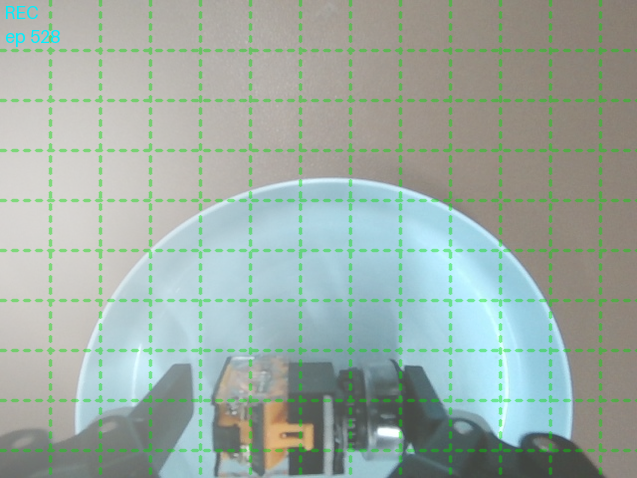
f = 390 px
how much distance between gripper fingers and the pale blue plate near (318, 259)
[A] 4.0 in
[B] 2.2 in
B
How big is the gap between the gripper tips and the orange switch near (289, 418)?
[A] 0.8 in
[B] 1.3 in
B
